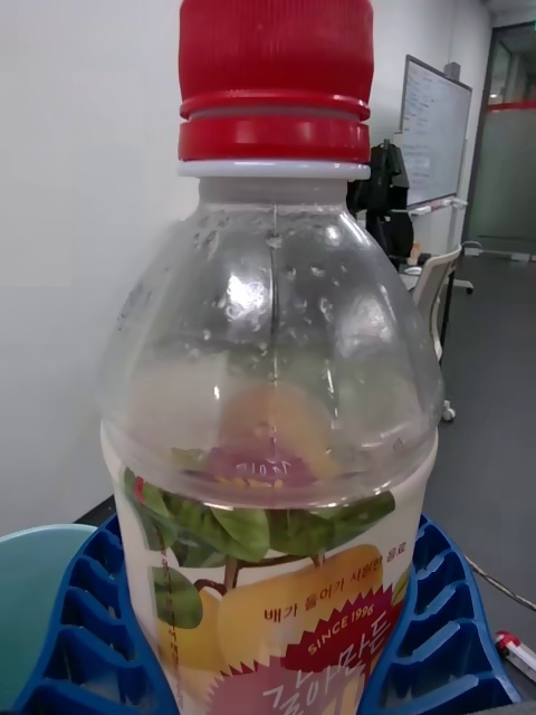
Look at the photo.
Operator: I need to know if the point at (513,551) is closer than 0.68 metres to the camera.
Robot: no
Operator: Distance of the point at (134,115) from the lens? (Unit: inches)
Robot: 59.5 inches
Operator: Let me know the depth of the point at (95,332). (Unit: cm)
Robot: 157.8 centimetres
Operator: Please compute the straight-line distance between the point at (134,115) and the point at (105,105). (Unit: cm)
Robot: 11.9 centimetres
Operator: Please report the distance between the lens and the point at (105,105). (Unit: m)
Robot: 1.413 metres
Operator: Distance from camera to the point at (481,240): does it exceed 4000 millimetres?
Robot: yes
